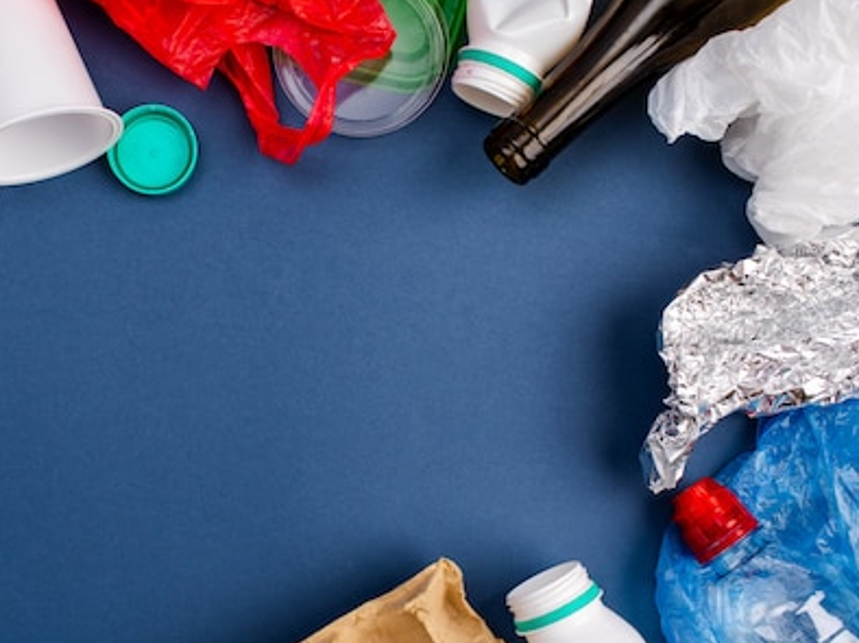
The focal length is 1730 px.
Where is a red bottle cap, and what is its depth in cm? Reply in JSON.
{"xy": [711, 517], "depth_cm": 73.0}
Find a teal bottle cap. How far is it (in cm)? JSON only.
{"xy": [153, 151], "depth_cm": 76.0}
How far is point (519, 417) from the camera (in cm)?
76.4
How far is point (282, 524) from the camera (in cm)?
75.9
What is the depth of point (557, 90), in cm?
73.1
